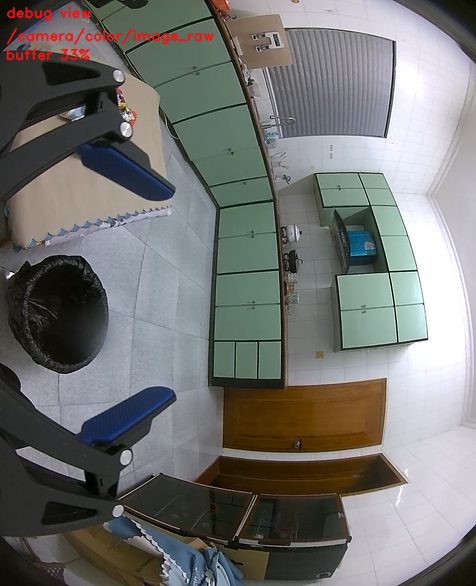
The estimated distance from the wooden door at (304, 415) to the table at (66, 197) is 2.7m.
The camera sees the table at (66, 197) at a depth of 0.3m.
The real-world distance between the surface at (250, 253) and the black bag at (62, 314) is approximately 2.0m.
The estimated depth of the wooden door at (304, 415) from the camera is 2.2m.
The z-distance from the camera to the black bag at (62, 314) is 0.7m.
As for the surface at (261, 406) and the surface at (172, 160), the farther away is the surface at (261, 406).
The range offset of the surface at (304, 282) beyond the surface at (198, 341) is 0.7m.
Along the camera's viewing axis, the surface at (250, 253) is 2.4m out.
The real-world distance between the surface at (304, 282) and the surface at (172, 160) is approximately 2.0m.
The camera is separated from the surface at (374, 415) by 2.0m.
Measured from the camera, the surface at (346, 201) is 2.4m away.
